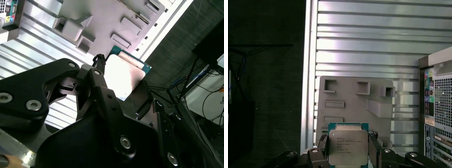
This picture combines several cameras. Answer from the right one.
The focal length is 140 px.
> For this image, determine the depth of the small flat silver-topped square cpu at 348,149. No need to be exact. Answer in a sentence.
From the lens, the small flat silver-topped square cpu at 348,149 is about 15 cm away.
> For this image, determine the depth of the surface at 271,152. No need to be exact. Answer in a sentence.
From the lens, the surface at 271,152 is about 122 cm away.
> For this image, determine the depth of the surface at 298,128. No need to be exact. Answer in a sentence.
From the lens, the surface at 298,128 is about 123 cm away.
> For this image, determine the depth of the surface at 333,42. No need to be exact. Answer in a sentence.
From the lens, the surface at 333,42 is about 42 cm away.
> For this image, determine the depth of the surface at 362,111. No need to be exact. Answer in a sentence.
From the lens, the surface at 362,111 is about 41 cm away.
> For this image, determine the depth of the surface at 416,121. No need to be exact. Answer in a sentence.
From the lens, the surface at 416,121 is about 42 cm away.
